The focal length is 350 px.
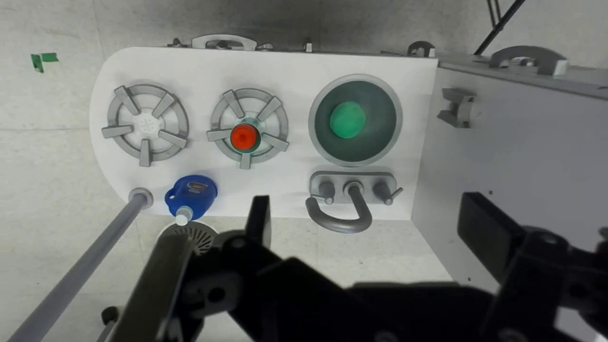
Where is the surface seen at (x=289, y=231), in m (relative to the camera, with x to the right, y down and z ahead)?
(-0.055, 0.219, 1.297)

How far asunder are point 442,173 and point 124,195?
1.849 feet

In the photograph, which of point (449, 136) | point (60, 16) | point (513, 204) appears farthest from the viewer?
point (60, 16)

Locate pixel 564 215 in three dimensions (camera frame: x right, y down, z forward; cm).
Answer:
(22.9, 3.8, 30.8)

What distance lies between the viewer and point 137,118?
0.596m

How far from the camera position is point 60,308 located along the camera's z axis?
411 millimetres

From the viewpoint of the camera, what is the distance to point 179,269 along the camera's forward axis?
0.332ft

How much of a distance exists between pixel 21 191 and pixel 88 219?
213mm

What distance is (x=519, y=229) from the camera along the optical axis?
0.129m

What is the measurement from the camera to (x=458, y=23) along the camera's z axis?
97.1cm

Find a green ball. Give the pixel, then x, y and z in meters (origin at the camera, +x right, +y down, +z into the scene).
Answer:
[347, 120], at (0.075, -0.091, 0.613)

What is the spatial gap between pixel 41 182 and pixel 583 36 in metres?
1.685

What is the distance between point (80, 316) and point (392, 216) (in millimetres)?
1284

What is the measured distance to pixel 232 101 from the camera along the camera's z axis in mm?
590

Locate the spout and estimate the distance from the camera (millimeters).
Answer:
(343,225), 495 millimeters

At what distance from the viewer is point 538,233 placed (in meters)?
0.121

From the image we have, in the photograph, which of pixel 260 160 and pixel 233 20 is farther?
pixel 233 20

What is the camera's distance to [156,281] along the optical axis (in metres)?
0.096

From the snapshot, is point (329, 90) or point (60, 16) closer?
point (329, 90)

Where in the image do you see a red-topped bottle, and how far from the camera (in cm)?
(245,137), 56.4 cm

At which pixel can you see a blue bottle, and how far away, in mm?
(192, 196), 595 mm

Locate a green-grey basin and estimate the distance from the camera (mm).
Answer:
[387, 137], 623 mm
